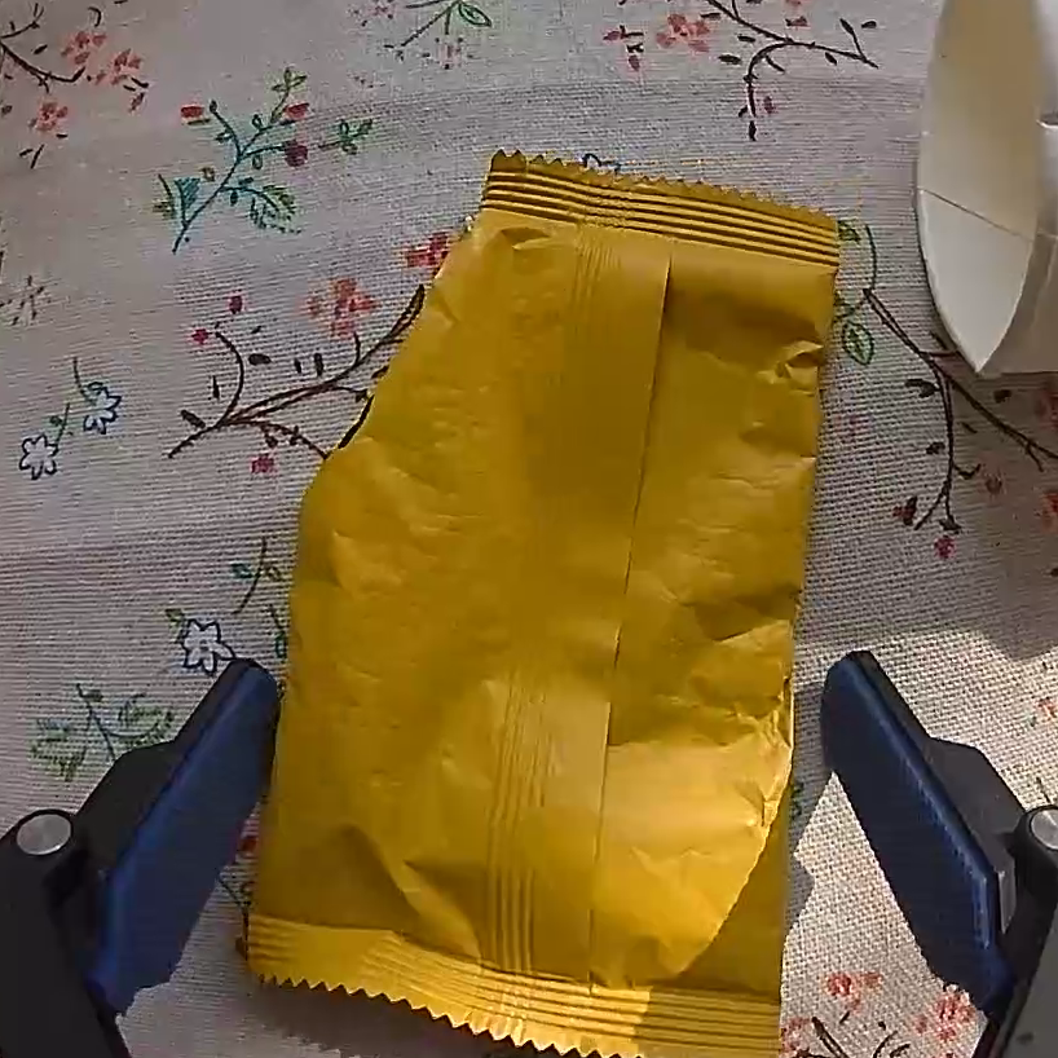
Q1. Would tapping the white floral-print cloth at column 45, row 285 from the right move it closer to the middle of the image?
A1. no

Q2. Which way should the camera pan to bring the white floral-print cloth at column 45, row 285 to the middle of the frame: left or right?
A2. left

